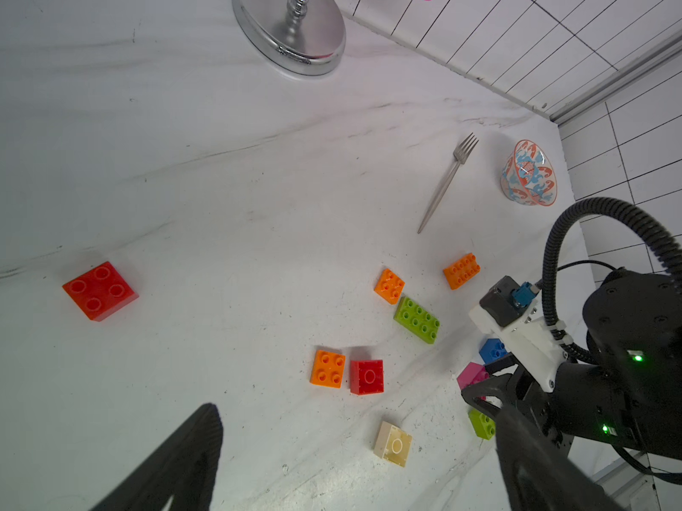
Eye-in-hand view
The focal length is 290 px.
[request] Can you tell how far the spot at pixel x=113, y=107 is from the camera? [cm]
[reply] about 28.5 centimetres
[request] Estimate how far from the lens the spot at pixel x=676, y=421 is. [cm]
[reply] about 15.9 centimetres
[request] What's the camera's distance to the spot at pixel x=470, y=354? [cm]
[reply] about 40.4 centimetres
